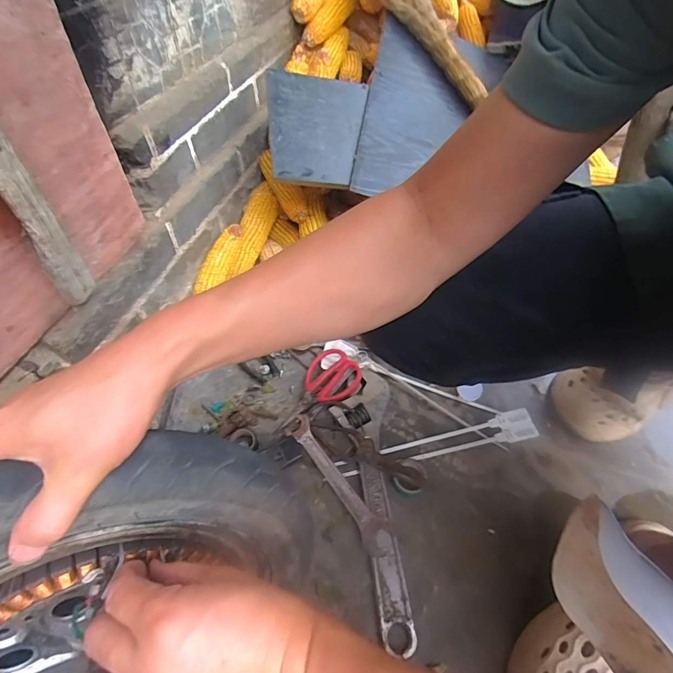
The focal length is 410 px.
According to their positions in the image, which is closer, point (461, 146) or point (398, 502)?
point (461, 146)

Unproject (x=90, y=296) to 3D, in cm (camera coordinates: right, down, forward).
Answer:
(-31.0, -5.1, 51.3)

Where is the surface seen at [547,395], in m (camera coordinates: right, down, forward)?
(0.326, 0.091, 0.632)

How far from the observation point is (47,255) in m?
0.437

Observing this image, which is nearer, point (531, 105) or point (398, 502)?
point (531, 105)

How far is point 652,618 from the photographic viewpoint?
265 mm

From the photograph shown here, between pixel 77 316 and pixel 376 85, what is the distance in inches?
25.31

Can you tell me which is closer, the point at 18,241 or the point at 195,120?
the point at 18,241

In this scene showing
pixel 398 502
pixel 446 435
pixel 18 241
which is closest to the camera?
pixel 18 241

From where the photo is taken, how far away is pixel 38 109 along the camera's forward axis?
16.44 inches

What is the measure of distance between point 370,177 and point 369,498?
0.501 meters

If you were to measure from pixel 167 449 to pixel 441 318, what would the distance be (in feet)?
0.827

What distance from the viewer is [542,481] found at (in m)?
0.570

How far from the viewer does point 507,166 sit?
267 mm

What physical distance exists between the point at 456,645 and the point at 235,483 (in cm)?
35.2

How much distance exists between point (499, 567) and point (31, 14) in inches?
30.43

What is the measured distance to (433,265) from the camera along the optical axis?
0.322m

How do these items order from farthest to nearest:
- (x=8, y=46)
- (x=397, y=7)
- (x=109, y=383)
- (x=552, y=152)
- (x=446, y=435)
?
(x=397, y=7) > (x=446, y=435) > (x=8, y=46) > (x=552, y=152) > (x=109, y=383)

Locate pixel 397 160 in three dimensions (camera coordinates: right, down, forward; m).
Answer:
(0.106, -0.304, 0.708)

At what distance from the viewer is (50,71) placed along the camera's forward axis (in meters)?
0.418

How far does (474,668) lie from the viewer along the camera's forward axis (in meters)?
0.434

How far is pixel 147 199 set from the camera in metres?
0.605

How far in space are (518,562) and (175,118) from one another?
2.509ft
